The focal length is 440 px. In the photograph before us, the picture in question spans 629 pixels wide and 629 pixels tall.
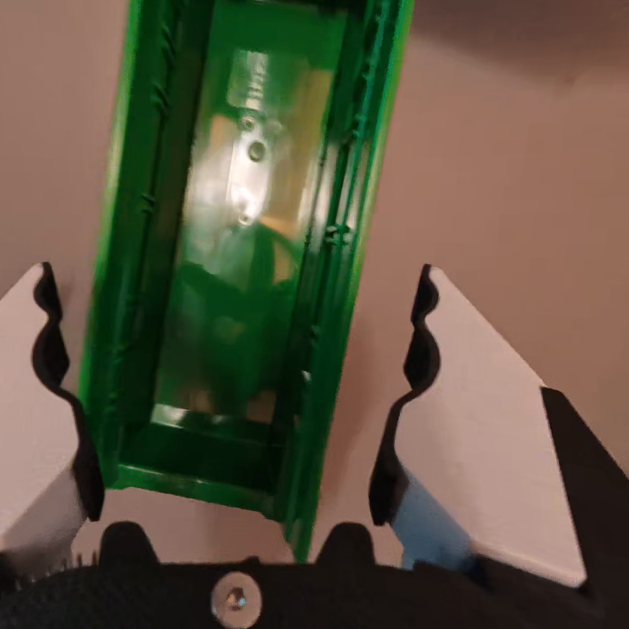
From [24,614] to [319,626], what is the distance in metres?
0.032

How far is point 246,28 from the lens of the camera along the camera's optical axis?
243mm

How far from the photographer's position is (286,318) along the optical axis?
26.9 cm

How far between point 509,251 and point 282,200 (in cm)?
18.5

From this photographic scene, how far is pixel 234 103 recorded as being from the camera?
24.7 cm

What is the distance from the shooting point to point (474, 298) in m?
0.356

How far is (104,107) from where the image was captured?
0.291m

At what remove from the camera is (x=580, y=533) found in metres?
0.069

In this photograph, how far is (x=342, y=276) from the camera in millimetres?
183

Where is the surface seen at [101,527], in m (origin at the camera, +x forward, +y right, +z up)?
(0.363, -0.189, -0.185)

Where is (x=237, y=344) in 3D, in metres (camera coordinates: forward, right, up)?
(0.269, -0.050, -0.018)

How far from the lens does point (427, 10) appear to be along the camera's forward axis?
0.307 meters

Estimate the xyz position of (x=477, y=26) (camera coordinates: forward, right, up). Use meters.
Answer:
(0.313, 0.105, 0.196)

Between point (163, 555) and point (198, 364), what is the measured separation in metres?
0.218

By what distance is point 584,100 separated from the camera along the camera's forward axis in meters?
0.333
